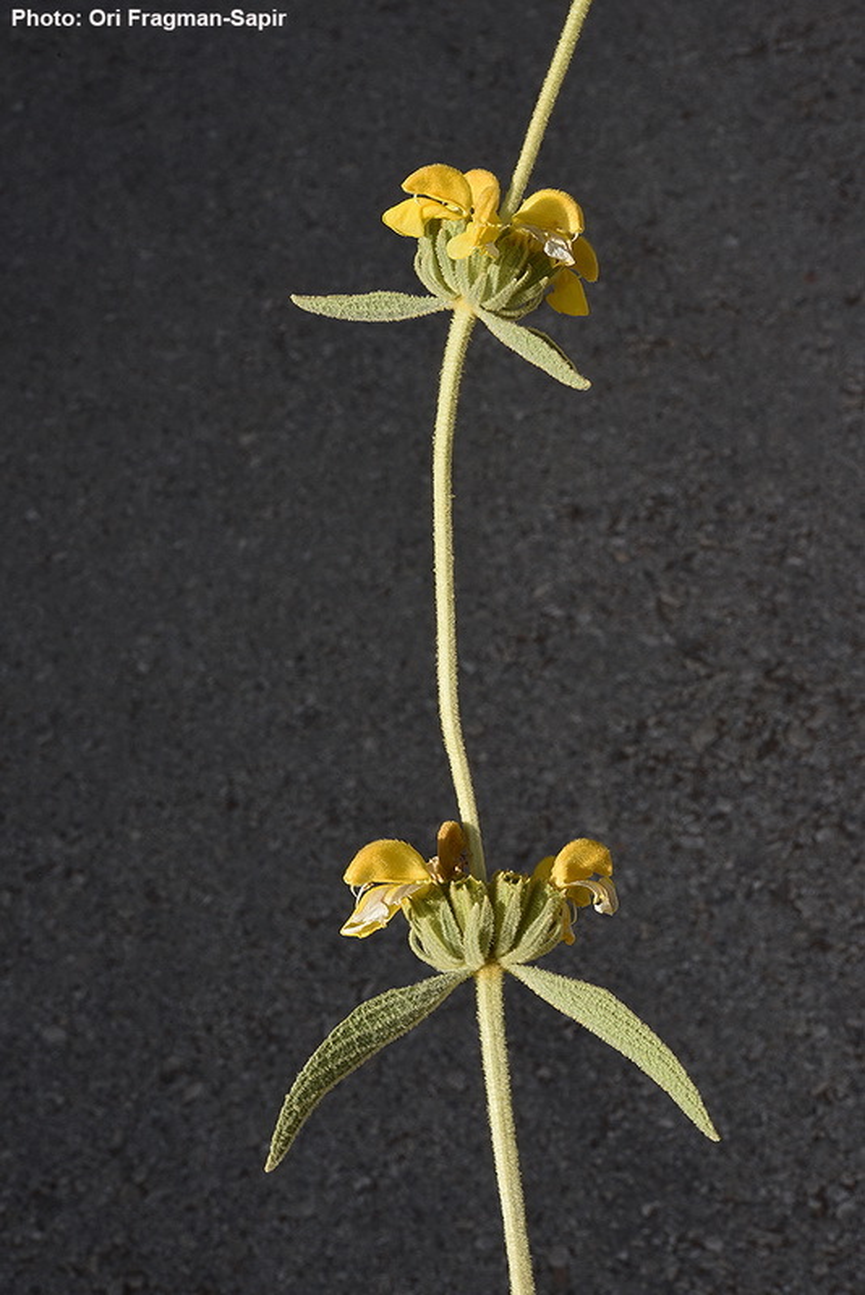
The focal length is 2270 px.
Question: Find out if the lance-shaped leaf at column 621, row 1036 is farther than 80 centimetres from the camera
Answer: no

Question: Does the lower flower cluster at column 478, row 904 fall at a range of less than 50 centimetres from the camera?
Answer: yes

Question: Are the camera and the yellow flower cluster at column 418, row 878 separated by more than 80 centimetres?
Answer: no

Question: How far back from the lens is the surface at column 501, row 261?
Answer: About 44.4 centimetres from the camera.

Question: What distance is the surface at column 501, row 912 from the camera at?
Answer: Depth: 42.1 centimetres.

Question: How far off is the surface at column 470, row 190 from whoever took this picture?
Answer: Close to 44.7 centimetres.

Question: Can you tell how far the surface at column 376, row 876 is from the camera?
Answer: That's 43.8 centimetres.

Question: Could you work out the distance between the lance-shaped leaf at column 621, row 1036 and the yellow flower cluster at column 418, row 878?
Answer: Around 6.0 centimetres.

